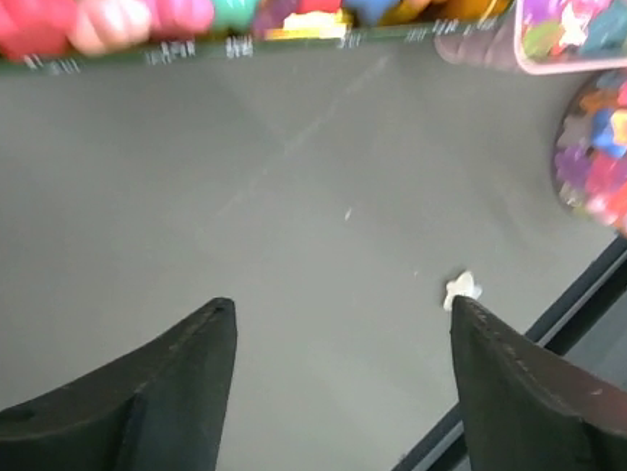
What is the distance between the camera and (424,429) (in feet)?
1.040

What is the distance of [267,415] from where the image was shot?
27.0cm

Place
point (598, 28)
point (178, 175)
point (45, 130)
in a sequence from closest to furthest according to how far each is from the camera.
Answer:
1. point (45, 130)
2. point (178, 175)
3. point (598, 28)

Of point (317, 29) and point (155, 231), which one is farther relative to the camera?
point (155, 231)

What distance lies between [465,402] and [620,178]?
0.580ft

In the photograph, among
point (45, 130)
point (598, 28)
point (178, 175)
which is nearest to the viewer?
point (45, 130)

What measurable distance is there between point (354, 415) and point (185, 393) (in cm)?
20.2

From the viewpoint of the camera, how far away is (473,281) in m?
0.286

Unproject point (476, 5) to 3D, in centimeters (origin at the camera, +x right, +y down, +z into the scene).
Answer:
(5.8, -8.3, 20.0)

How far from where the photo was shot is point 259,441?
0.274 meters

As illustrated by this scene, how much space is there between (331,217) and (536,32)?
118 mm

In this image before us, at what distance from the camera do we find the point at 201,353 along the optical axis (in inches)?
4.63

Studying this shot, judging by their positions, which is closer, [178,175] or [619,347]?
[178,175]

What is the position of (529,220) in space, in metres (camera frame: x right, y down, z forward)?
(0.113, -0.008, 0.290)

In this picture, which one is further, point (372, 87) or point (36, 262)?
point (372, 87)

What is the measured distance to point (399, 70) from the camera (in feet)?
0.757

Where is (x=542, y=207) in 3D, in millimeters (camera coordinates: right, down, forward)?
(120, -15, 290)

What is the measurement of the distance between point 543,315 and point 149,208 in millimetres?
235

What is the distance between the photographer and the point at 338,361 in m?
0.275

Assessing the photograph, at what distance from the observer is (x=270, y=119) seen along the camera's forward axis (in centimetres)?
21.8

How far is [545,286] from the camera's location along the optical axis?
1.028ft

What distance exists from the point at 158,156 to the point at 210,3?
5.9 centimetres
